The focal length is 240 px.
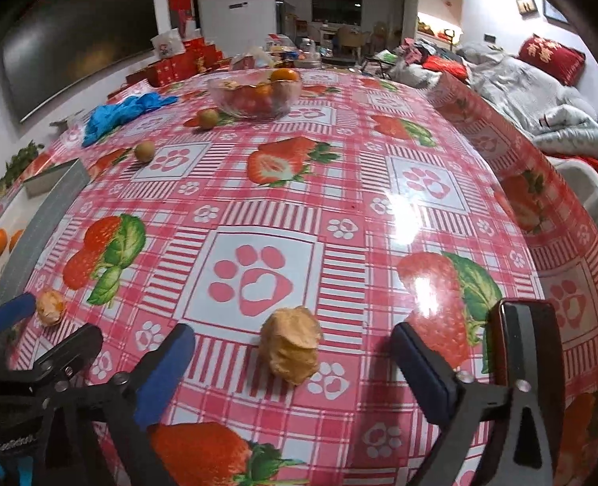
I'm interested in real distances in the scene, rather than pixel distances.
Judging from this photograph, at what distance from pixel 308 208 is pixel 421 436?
15.7 centimetres

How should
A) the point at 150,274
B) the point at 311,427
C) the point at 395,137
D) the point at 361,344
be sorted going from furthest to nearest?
the point at 395,137, the point at 150,274, the point at 361,344, the point at 311,427

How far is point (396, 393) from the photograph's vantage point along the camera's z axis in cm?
9.3

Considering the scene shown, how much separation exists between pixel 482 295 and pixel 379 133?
0.687 feet

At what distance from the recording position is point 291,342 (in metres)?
0.083

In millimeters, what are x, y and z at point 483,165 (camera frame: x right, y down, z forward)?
(234, -103, 230)

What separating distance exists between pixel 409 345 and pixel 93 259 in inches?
8.53

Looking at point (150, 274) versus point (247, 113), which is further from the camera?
point (247, 113)

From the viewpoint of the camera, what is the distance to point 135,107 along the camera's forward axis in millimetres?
341

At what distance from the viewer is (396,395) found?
92 millimetres

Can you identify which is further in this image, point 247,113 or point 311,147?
point 247,113

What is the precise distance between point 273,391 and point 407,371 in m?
0.060

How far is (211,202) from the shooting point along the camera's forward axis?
17.4 centimetres

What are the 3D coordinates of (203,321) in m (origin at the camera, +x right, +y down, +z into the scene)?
(-0.050, 0.041, 0.115)

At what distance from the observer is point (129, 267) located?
13.6 centimetres

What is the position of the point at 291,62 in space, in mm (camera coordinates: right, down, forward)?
(-22, -662, 709)

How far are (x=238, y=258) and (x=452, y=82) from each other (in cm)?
52.6

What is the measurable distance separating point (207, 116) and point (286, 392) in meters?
0.288

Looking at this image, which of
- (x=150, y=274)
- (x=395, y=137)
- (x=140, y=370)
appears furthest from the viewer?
(x=395, y=137)

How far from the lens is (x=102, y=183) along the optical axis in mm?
205

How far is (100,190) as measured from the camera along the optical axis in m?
0.197

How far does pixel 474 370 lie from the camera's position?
95 millimetres

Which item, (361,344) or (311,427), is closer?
(311,427)
